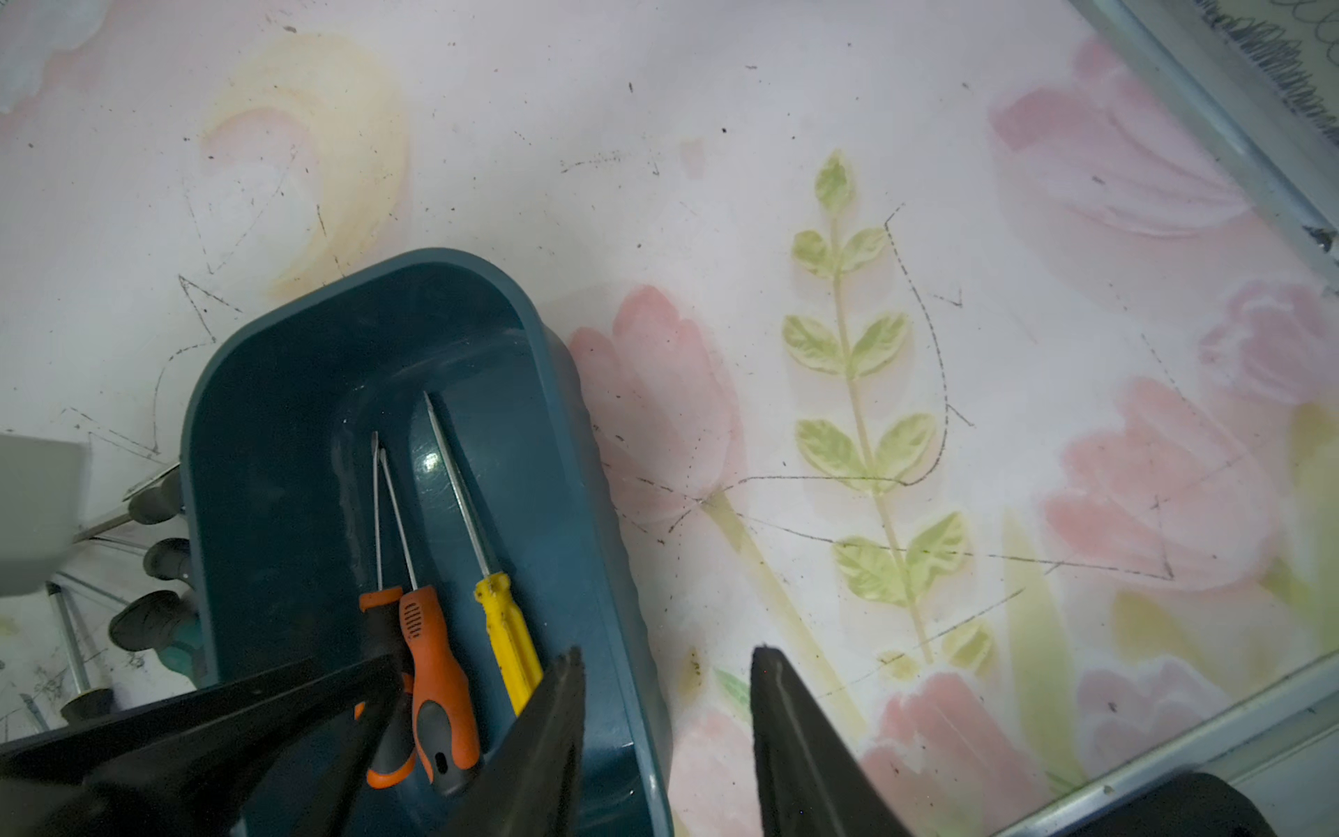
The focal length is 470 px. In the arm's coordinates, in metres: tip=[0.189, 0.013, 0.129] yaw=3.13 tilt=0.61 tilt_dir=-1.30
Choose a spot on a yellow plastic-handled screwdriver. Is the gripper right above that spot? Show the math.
Yellow plastic-handled screwdriver: pixel (509, 635)
Where the gripper would land: (718, 564)
Offset right in the image ~ -0.094 m
Offset up in the image ~ -0.030 m
Image right, in the arm's axes = (cos(yaw), sin(yaw)) = (cos(3.13), sin(3.13)) = (-1.000, 0.012)
Image up, in the arm's axes = (-sin(yaw), cos(yaw)) = (-0.012, -1.000)
Move = offset right * image right + offset up * image up = -0.094 * (-1.000, 0.012) + (-0.030) * (-0.012, -1.000) = (0.094, 0.029) m
New position = tip + move = (0.189, 0.013) + (0.094, 0.029) = (0.283, 0.042) m
Length of the move = sqrt(0.094**2 + 0.029**2) = 0.098 m
Lined up (within 0.02 m)? 0.098 >= 0.02, so no
